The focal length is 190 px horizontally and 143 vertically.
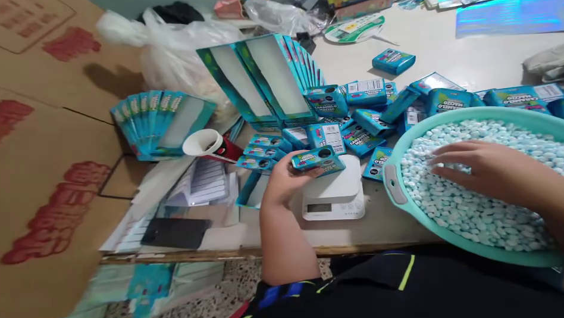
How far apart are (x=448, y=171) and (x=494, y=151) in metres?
0.060

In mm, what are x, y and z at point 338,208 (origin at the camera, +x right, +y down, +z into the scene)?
(116, 135, 373)

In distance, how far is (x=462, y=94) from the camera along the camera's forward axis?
28.4 centimetres

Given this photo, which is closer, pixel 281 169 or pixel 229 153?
pixel 281 169

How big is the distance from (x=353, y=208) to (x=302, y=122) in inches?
12.55

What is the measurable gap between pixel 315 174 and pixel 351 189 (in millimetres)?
98

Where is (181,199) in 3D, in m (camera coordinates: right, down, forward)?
(-0.212, 0.119, 0.516)

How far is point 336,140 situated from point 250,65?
0.270 m

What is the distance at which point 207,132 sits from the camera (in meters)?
0.508

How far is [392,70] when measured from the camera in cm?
47.2

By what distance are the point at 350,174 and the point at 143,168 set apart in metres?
0.638

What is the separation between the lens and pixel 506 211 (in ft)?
0.554

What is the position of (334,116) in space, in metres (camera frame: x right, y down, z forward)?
(0.133, -0.144, 0.463)

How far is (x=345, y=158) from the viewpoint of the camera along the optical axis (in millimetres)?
403

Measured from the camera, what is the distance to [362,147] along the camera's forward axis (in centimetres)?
39.5

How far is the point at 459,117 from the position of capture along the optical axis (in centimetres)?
26.9

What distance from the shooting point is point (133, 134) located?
0.630 metres

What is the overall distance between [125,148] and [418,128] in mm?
756

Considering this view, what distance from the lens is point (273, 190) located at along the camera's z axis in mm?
348
